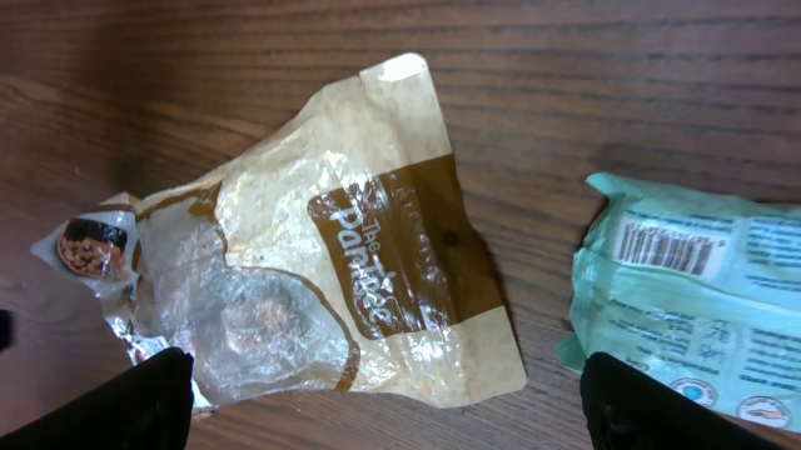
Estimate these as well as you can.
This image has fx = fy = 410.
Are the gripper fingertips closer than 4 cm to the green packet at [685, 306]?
No
